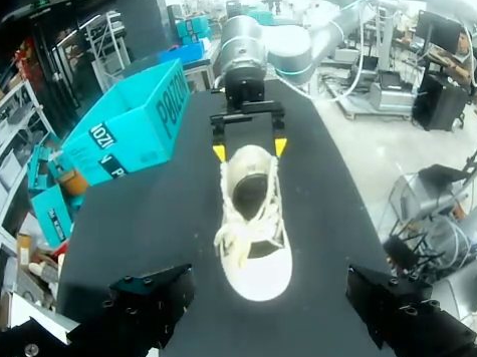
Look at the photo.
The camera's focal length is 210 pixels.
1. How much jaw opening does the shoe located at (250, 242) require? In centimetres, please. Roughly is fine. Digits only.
8
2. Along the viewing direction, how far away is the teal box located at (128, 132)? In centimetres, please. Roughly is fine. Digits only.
37
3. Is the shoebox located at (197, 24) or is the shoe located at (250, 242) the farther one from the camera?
shoebox
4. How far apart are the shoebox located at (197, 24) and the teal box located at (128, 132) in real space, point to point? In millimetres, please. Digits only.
1740
